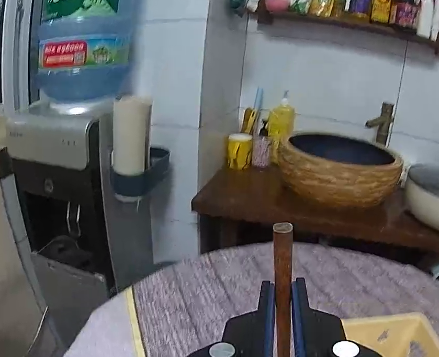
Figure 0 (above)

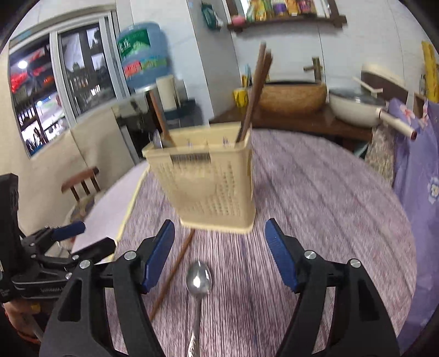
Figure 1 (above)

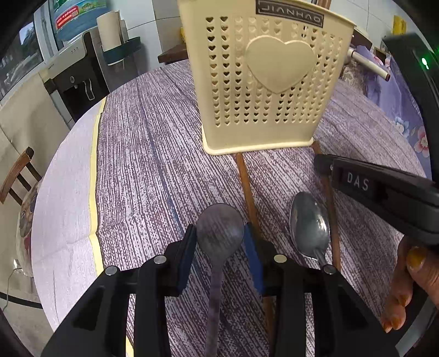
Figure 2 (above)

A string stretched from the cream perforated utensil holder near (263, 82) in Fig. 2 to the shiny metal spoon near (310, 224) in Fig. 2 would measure 4.5 inches.
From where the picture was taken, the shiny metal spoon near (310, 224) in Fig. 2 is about 4.4 inches away.
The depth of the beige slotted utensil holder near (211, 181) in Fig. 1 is 8.3 inches.
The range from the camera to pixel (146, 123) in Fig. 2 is 8.6 inches.
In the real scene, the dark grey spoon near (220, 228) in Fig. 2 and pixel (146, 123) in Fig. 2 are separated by 7.5 inches, point to point.
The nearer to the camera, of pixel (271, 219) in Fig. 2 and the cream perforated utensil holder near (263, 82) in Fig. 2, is the cream perforated utensil holder near (263, 82) in Fig. 2.
